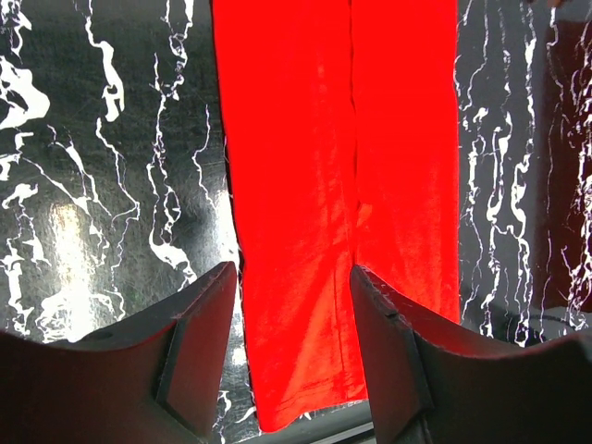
Query: Camera distance of the spot at pixel (514, 57)?
Result: 39.3 centimeters
Query: Based on this photo, what's the distance between the spot at pixel (10, 117) and the spot at pixel (542, 360)?
Result: 29.6 centimeters
Query: Verify: the spot at pixel (142, 402) has smaller depth from the camera than the spot at pixel (10, 117). Yes or no?
Result: yes
Query: What distance separates the spot at pixel (142, 402) from the spot at pixel (555, 17)?
Result: 54.7 centimeters
Query: Is the spot at pixel (542, 360) or the spot at pixel (555, 17) the nearer one?
Result: the spot at pixel (542, 360)
Query: Checking: how far is the spot at pixel (222, 204) from my camera right now?
Result: 28.7 centimeters
